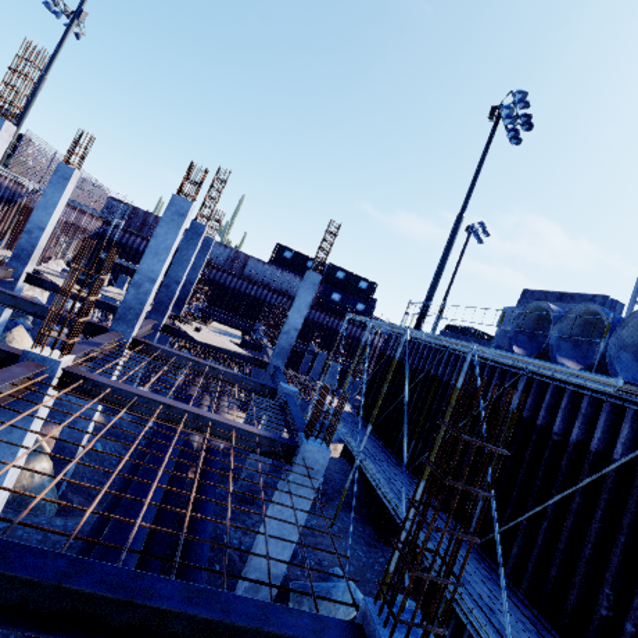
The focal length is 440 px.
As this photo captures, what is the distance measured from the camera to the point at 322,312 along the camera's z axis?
4391 cm

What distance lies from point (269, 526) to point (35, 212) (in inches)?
573

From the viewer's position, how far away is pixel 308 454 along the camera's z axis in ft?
29.0

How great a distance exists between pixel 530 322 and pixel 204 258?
16.2 meters

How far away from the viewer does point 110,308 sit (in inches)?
701

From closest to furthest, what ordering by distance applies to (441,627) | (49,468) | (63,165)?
(441,627) → (49,468) → (63,165)

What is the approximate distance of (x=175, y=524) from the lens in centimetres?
1179

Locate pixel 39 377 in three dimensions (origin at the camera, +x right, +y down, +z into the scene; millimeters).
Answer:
(-4389, 885, 7653)

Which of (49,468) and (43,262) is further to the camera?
(43,262)

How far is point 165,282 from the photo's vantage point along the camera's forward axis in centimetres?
1777

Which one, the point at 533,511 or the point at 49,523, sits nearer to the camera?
the point at 533,511

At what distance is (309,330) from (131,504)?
35.1m

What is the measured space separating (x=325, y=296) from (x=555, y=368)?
39057mm

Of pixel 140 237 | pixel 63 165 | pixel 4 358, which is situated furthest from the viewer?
pixel 140 237

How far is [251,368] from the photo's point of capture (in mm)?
28540

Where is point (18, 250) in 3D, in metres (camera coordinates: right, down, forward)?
(-10.66, -2.56, 16.90)

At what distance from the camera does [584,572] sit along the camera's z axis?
710 centimetres

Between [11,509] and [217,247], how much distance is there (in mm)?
34766

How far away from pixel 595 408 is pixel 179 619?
7.50m

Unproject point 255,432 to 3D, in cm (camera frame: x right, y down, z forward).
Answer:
(-114, 209, 880)

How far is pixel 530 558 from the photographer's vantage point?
838 centimetres

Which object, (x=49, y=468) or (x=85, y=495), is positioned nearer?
(x=49, y=468)

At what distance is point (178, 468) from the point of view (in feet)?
41.8
